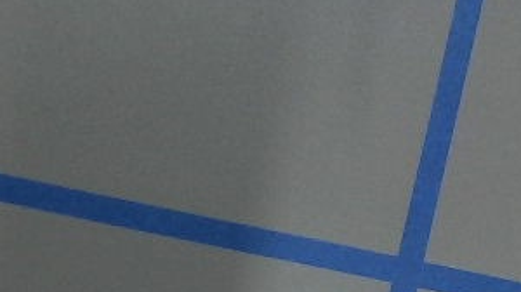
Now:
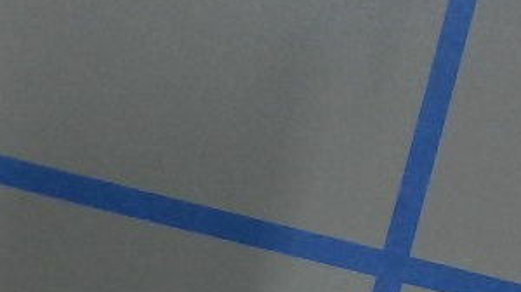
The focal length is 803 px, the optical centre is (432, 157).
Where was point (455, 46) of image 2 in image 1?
[461, 54]
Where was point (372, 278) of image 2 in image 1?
[387, 284]
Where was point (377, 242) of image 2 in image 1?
[392, 249]
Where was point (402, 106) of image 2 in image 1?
[411, 116]
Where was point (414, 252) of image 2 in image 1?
[428, 258]
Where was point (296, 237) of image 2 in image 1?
[312, 247]
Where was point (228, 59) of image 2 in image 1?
[239, 76]
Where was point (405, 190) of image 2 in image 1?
[417, 197]
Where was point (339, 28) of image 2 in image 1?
[347, 41]
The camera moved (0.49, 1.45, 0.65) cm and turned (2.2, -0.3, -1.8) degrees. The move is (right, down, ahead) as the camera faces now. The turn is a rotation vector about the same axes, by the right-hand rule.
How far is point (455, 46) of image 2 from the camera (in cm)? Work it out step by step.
In image 1: (461, 54)
Lens distortion: small
Corrected for the turn = (461, 54) rotated by (-2.2, 0.3, 1.8) degrees = (468, 86)
Parallax in y = 86 - 46 = 40 px
Pixels from centre = 86 - 157 = -71 px
Depth = (focal length · move down - pixels from centre · move ahead) / parallax = (803 · 1.45 - (-71) · 0.65) / 40 = (1164.35 - (-46.15)) / 40 = 1210.5 / 40 = 30.3 cm
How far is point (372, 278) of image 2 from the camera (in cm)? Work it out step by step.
In image 1: (387, 284)
Lens distortion: small
Corrected for the turn = (387, 284) rotated by (-2.2, 0.3, 1.8) degrees = (386, 314)
Parallax in y = 314 - 278 = 36 px
Pixels from centre = 314 - 157 = 157 px
Depth = (focal length · move down - pixels from centre · move ahead) / parallax = (803 · 1.45 - 157 · 0.65) / 36 = (1164.35 - 102.05) / 36 = 1062.3 / 36 = 29.5 cm
